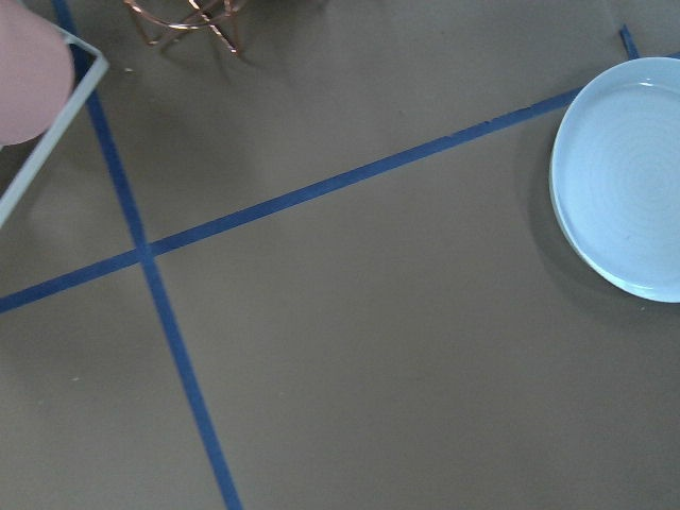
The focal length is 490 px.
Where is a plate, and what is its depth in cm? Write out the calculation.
Position in the image: (614, 164)
Edges: (615, 67), (615, 284)
Size in the image = 284 - 67 = 217 px
Actual size ≈ 16.4 cm
Depth = focal length · actual size / size in the image = 490 · 16.4 / 217 = 37.0 cm
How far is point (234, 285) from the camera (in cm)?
34.5
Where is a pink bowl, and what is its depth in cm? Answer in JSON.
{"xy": [36, 63], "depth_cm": 25.4}
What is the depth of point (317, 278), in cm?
35.2
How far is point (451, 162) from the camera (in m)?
0.369
